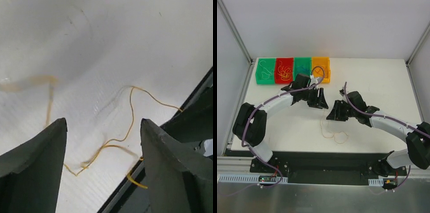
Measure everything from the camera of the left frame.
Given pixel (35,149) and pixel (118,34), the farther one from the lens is pixel (118,34).
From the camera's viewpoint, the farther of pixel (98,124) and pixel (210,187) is pixel (98,124).
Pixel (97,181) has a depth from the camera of 13 inches.
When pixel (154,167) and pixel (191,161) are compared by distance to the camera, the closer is pixel (191,161).
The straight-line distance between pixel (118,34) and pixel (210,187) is 10 inches.
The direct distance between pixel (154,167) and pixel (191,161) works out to 1 inch.
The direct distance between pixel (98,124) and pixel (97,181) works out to 3 inches.
